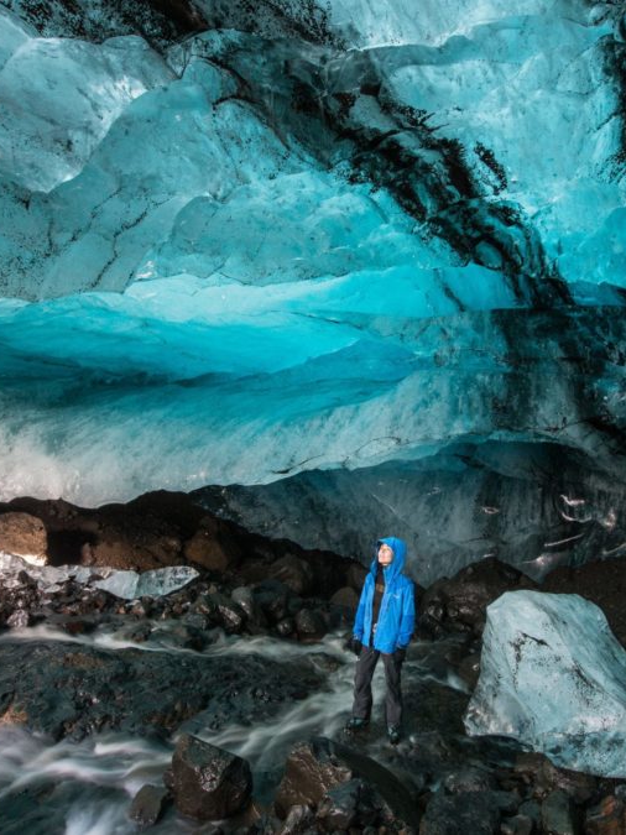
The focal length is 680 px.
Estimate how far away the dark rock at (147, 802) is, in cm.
410.5
